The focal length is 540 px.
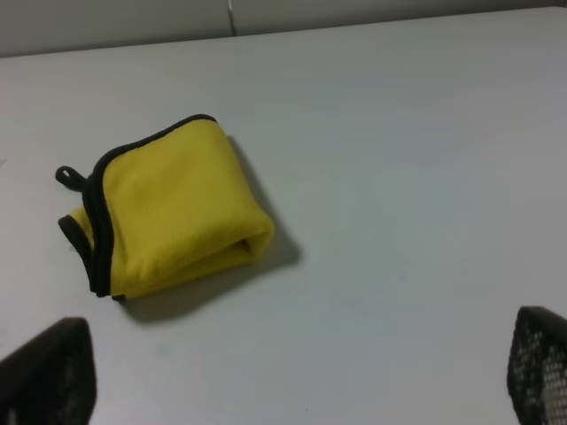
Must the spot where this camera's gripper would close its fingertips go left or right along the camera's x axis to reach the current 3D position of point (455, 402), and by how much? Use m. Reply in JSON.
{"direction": "right", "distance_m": 0.112}

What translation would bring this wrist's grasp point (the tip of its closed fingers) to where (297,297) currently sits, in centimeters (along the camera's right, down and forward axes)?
(0.7, 3.7, 30.6)

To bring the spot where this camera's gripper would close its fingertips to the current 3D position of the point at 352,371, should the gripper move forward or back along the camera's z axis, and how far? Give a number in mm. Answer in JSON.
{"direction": "forward", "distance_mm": 264}

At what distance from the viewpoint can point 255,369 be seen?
39.1cm

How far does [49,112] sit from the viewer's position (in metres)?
0.600

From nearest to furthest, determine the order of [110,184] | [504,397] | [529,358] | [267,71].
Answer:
[529,358], [504,397], [110,184], [267,71]

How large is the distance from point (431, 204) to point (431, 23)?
28.1cm

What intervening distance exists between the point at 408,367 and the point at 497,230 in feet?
0.479

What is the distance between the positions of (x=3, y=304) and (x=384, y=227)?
1.054 ft

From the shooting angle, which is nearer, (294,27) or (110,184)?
(110,184)

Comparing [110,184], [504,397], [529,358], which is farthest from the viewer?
[110,184]

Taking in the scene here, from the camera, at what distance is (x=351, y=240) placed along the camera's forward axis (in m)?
0.456

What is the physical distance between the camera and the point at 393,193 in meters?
0.485

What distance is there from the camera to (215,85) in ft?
1.989

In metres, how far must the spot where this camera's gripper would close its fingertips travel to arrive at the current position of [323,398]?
0.273

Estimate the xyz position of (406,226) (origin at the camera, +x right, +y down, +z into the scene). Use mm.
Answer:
(103, 11, 460)

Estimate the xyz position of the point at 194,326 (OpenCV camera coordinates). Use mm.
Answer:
(-70, 88, 418)

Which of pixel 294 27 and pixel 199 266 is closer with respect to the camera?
pixel 199 266

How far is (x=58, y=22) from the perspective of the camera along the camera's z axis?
0.692 meters

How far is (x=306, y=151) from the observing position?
1.731 ft

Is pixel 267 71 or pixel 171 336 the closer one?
pixel 171 336

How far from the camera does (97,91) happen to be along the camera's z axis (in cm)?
61.7

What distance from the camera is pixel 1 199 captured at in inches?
20.53

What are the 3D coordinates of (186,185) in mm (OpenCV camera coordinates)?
(-82, -23, 449)

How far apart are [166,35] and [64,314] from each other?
41.9cm

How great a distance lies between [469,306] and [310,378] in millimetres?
132

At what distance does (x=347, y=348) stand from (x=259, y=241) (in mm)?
109
